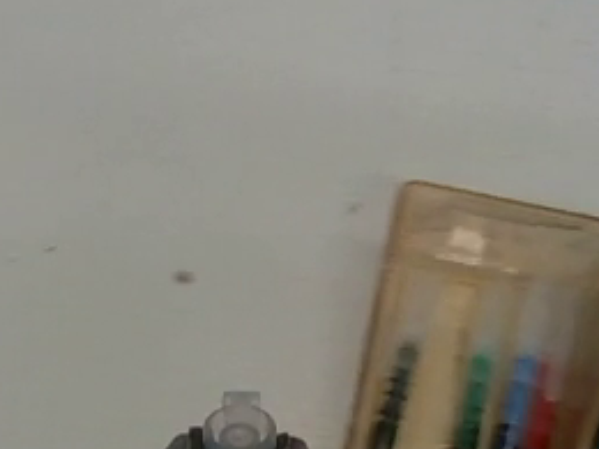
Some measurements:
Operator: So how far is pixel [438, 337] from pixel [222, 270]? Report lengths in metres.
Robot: 0.089
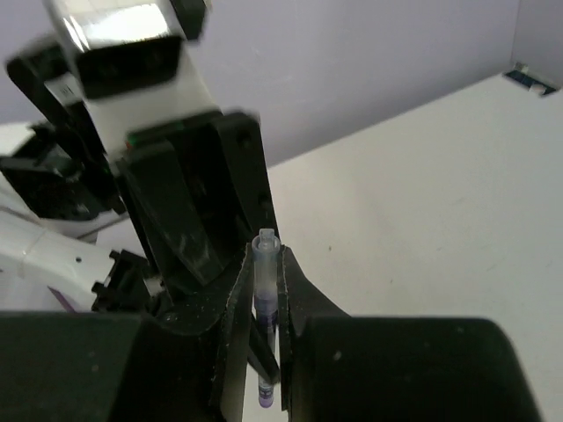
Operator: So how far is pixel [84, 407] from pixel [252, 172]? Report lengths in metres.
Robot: 0.144
